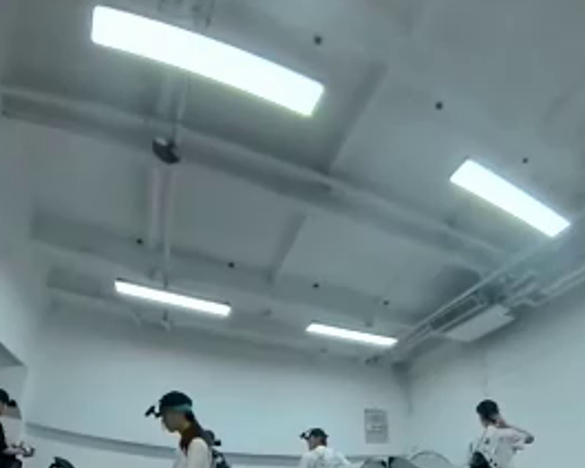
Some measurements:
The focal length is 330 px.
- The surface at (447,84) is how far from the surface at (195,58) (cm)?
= 180
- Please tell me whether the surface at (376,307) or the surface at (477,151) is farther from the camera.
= surface at (376,307)
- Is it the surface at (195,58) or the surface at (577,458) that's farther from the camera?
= surface at (577,458)
